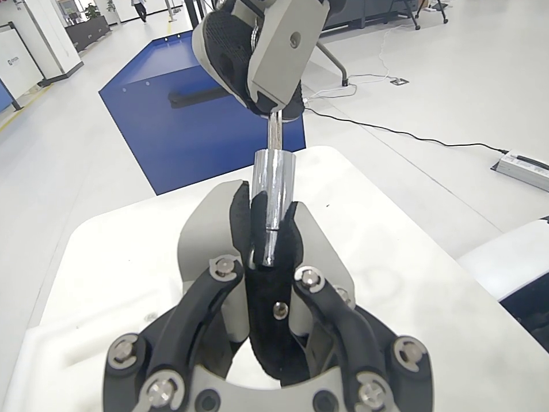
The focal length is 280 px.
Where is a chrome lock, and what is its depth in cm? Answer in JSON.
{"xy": [275, 177], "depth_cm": 12.2}
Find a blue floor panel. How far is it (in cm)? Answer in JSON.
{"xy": [159, 97], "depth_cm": 56.0}
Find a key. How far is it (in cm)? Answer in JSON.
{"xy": [275, 131], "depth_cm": 12.8}
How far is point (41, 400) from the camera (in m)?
0.29
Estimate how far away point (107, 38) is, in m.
6.13
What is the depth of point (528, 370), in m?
0.25
